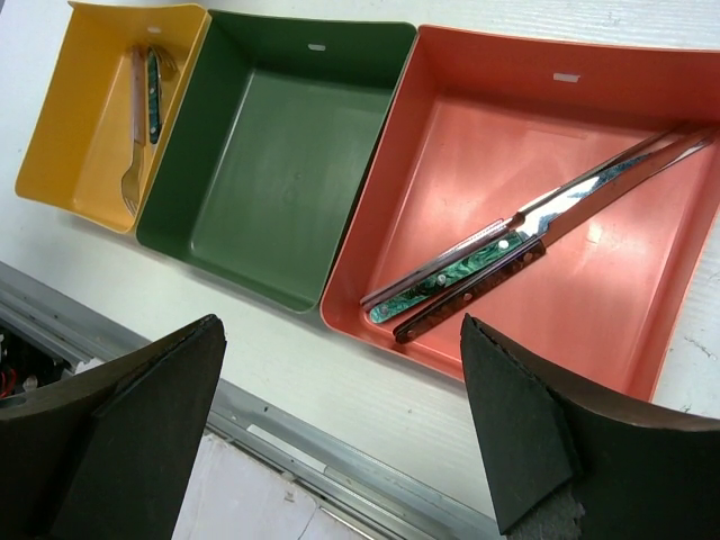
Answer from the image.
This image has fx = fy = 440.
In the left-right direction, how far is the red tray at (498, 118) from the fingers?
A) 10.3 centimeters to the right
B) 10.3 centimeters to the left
A)
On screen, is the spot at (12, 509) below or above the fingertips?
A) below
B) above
A)
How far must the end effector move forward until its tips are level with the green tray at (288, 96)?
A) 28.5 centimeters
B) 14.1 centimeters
A)
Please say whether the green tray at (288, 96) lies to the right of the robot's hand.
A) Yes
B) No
B)
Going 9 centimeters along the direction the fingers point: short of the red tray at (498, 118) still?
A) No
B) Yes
B)
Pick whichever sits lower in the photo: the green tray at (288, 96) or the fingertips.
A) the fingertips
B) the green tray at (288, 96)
A)
